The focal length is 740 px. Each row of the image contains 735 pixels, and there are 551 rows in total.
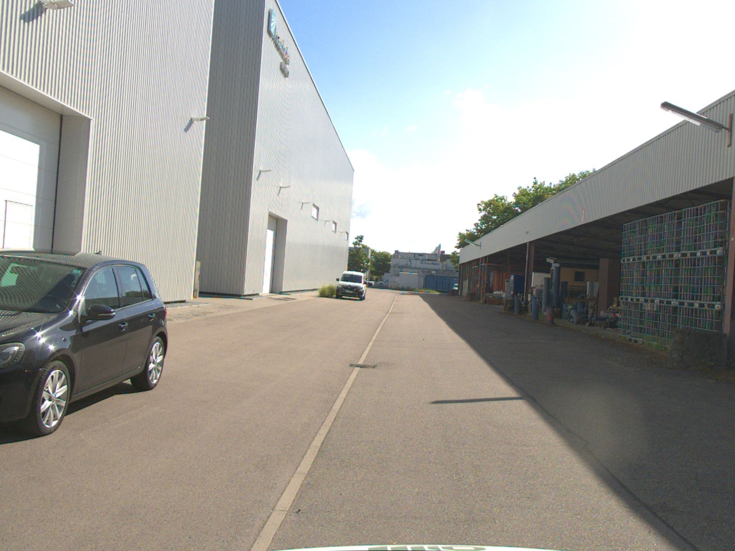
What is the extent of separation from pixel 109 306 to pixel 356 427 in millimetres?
2773

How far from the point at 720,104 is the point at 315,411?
12617mm

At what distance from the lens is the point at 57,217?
17.3m

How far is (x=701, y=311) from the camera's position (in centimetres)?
1698

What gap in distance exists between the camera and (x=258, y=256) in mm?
37697

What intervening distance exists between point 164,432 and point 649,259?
17261 millimetres

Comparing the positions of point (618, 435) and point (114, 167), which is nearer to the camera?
point (618, 435)

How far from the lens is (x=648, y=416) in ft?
28.7

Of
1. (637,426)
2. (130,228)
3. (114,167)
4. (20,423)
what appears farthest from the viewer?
(130,228)

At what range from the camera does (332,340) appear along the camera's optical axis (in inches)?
711

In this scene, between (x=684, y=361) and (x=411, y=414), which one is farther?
(x=684, y=361)

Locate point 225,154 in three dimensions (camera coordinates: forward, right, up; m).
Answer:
(35.20, -6.71, 5.44)

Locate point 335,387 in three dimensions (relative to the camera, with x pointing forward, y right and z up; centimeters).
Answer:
(1073, -47, -154)

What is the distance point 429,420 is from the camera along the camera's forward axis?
819cm

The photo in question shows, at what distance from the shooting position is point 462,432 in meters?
7.64

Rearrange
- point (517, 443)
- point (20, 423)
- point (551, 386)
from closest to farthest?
point (20, 423), point (517, 443), point (551, 386)

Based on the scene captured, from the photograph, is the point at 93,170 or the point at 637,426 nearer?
the point at 637,426

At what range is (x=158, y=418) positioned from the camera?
7351 millimetres

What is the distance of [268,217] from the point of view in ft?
130

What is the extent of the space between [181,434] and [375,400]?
3.36 metres

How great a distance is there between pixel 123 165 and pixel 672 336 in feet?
47.7

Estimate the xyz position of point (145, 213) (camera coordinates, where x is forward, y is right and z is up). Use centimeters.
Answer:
(2131, -632, 169)

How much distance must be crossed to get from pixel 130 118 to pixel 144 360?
1247 cm
